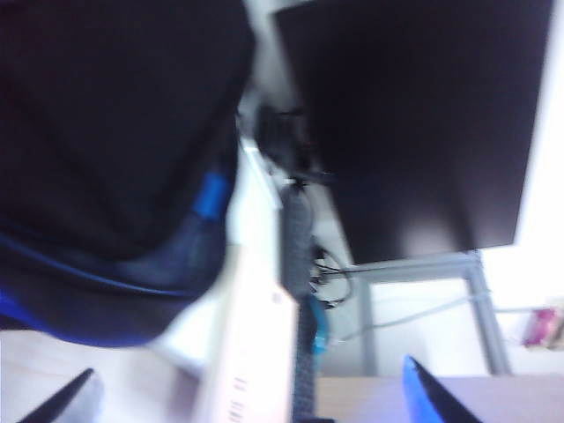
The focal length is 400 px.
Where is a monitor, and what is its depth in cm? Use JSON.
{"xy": [414, 123], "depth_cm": 58.4}
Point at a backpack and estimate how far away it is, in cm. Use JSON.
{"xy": [115, 150], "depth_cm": 20.4}
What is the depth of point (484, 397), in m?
0.725
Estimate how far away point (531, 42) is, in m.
0.486
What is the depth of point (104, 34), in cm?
21.7
